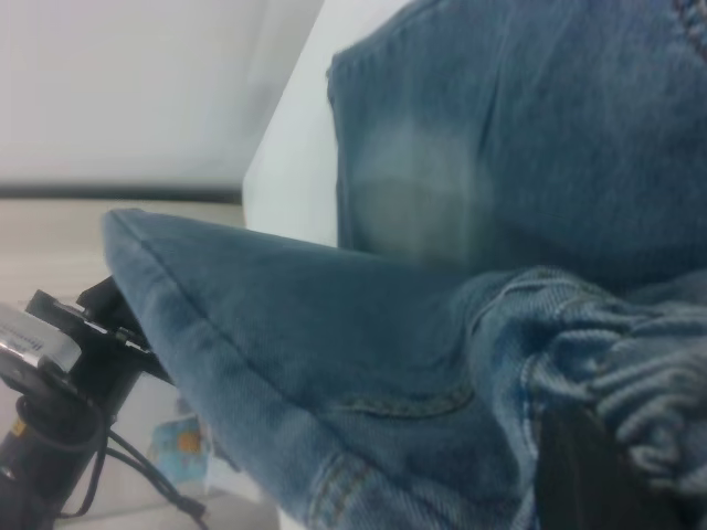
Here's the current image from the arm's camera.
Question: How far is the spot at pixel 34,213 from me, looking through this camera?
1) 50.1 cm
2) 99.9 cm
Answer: 2) 99.9 cm

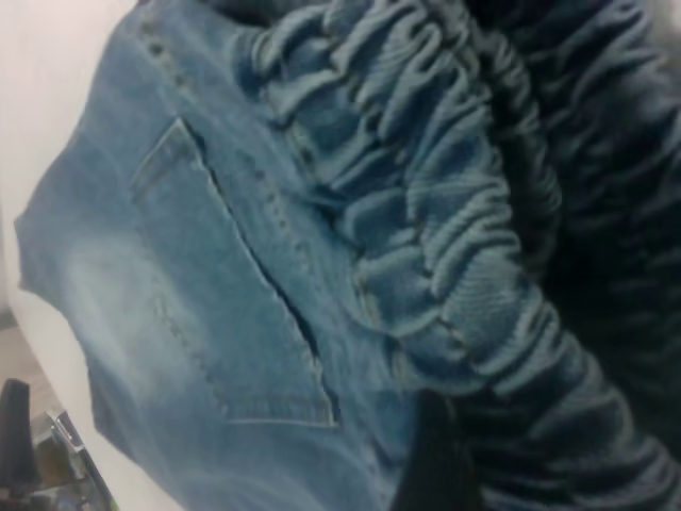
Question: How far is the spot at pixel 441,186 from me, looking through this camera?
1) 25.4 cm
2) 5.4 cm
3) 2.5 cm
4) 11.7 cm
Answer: 4) 11.7 cm

